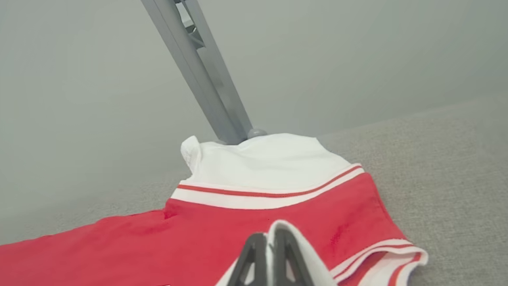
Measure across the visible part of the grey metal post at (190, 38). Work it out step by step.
Real size ≈ 7.5 cm
Opposite edges: (169, 50), (208, 28)
Size in the image = √((208 − 169)² + (50 − 28)²) = 45 px
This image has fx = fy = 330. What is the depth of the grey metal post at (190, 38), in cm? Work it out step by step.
Distance = focal length × real size ÷ size in the image = 330 × 7.5 ÷ 45 = 55.0 cm
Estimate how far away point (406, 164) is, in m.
0.242
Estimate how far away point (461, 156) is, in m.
0.230
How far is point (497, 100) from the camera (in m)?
0.275
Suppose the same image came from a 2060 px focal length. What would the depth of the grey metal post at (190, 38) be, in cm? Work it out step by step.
Distance = focal length × real size ÷ size in the image = 2060 × 7.5 ÷ 45 = 343.3 cm
